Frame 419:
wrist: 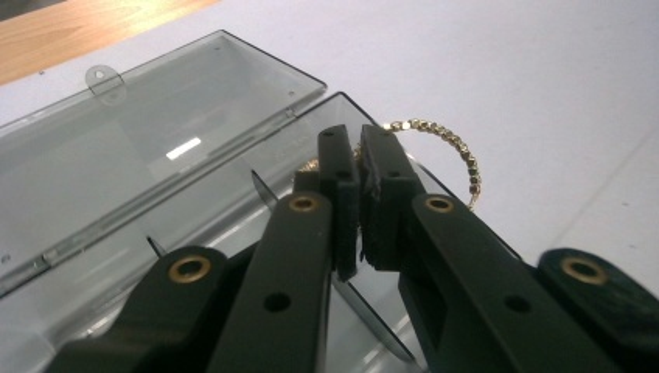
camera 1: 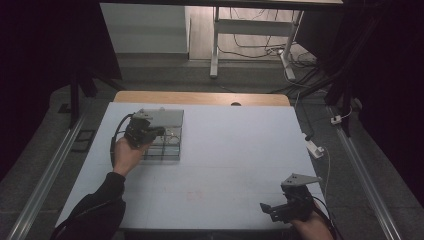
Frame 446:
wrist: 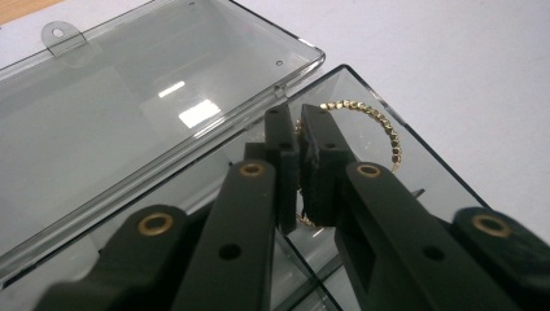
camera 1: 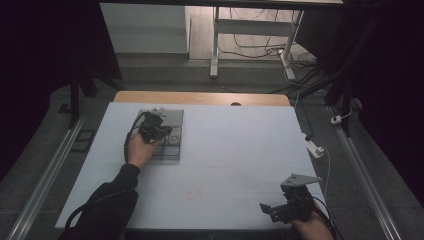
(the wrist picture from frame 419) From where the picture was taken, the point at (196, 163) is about 15.6 cm away.
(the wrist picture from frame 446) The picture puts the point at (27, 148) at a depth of 14.1 cm.
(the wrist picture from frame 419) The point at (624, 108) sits 25.7 cm from the camera.
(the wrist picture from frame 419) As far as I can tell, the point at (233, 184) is 19.8 cm from the camera.
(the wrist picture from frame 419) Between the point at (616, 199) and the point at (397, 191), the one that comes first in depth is the point at (397, 191).
